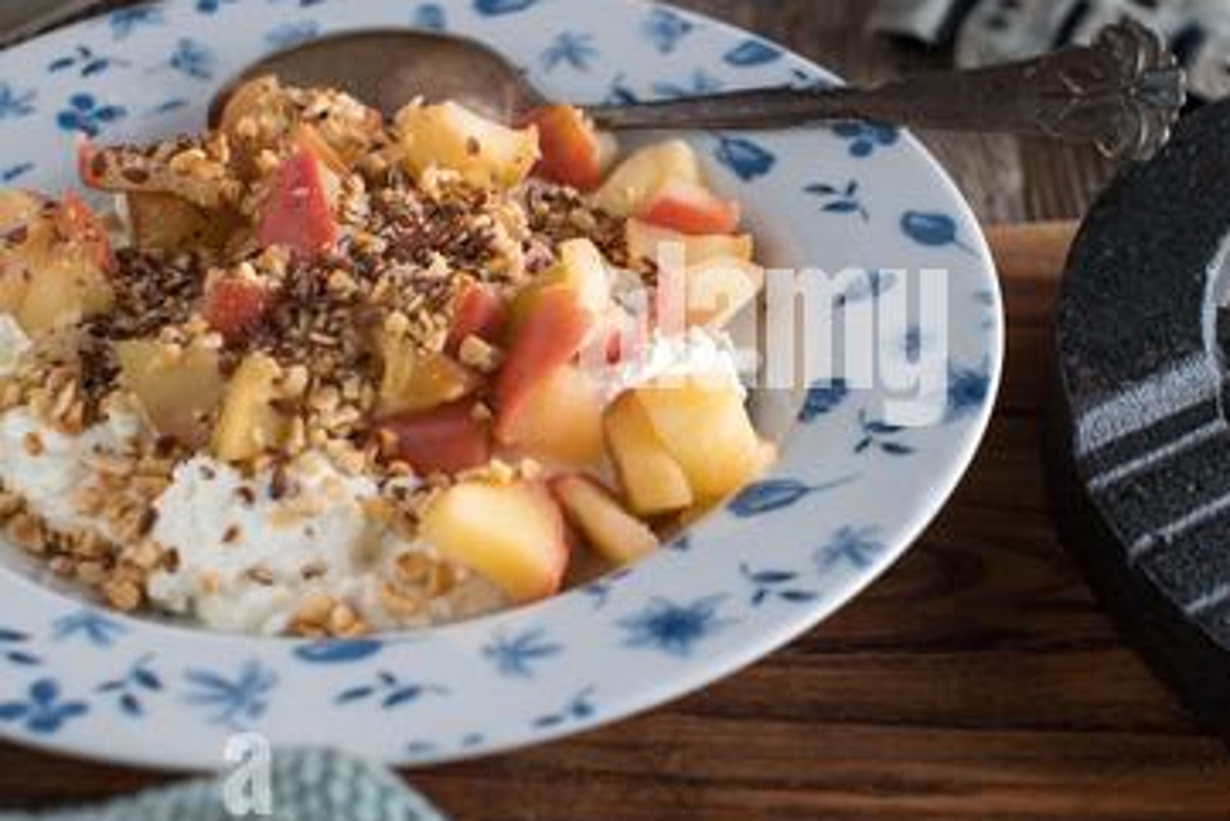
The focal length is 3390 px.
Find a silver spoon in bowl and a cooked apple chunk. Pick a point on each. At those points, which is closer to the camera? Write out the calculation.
Silver spoon in bowl: at (1000, 97), depth ≈ 62.5 cm
Cooked apple chunk: at (502, 536), depth ≈ 54.8 cm
Comparison: 54.8 < 62.5
Closer to the camera: cooked apple chunk
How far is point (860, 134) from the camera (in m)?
0.635
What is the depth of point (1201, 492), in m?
0.569
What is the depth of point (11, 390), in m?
0.577
